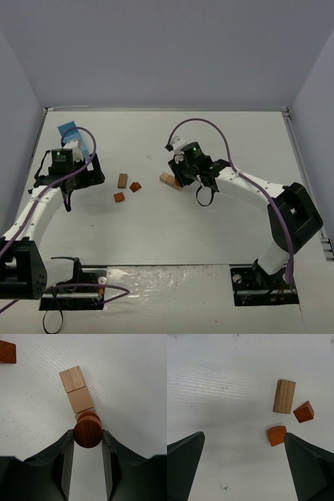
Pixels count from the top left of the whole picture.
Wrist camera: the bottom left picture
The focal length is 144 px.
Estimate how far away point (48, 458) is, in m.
0.076
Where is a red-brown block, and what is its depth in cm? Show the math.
Pixel: (2, 351)
Edges: (2, 340), (2, 363)
Size in the image = 363 − 340 = 23 px
Real size ≈ 3.2 cm
Distance = focal length × real size ÷ size in the image = 144 × 3.2 ÷ 23 = 20.0 cm
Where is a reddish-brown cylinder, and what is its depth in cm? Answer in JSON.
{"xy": [87, 428], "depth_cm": 13.9}
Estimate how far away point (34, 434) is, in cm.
22.9
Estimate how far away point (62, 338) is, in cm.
21.8
